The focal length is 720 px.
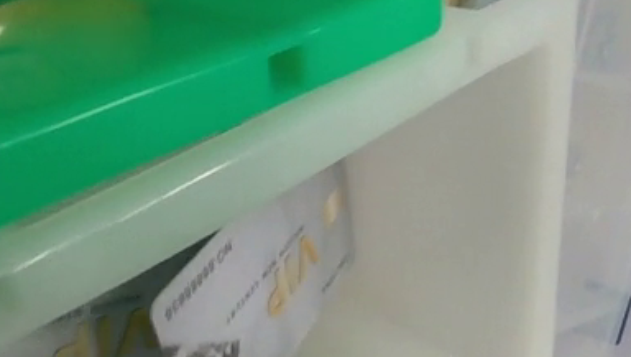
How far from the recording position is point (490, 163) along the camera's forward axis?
168 mm

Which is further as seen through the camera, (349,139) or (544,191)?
(544,191)

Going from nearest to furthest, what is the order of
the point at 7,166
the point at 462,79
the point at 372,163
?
1. the point at 7,166
2. the point at 462,79
3. the point at 372,163

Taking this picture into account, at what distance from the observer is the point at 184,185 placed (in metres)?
0.09

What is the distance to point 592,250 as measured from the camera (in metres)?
0.30

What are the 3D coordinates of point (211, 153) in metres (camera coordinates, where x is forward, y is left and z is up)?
(0.095, 0.014, 0.003)

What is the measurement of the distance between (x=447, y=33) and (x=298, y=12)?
3.1 centimetres

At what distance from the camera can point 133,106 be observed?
8.6 cm

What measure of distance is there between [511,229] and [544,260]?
0.040ft

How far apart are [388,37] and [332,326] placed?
0.13 metres

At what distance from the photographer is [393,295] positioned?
21.5cm

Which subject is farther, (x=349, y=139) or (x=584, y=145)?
(x=584, y=145)

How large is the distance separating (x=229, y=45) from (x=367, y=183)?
0.11 metres

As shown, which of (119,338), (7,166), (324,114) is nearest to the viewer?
(7,166)

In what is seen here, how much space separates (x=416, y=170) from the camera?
0.18 m

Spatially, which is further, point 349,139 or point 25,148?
point 349,139

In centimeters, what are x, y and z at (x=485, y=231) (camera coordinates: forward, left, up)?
(18.1, -4.3, -1.3)

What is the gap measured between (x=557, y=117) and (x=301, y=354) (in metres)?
0.10

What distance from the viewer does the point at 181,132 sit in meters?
0.09

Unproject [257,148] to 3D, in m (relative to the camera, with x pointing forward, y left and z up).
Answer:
(0.098, 0.008, 0.004)

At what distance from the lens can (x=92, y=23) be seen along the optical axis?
0.11 m

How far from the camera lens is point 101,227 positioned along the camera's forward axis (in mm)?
85

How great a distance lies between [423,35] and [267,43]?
31 mm
